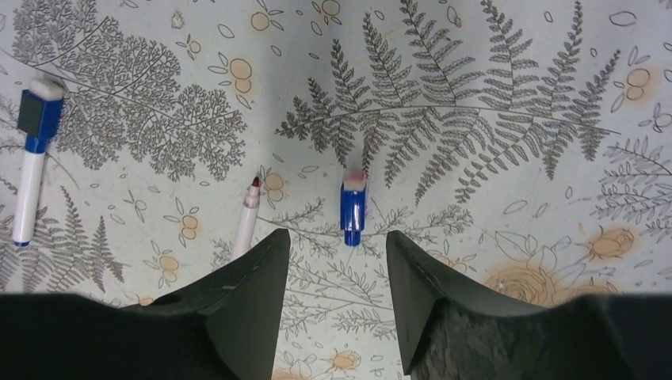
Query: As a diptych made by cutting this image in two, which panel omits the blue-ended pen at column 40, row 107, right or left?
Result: right
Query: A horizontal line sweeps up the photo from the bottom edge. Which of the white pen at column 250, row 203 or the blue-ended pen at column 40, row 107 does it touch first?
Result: the white pen
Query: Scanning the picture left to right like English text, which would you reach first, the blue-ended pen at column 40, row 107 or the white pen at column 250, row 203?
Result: the blue-ended pen
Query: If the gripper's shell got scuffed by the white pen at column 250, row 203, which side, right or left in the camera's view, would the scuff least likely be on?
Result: right
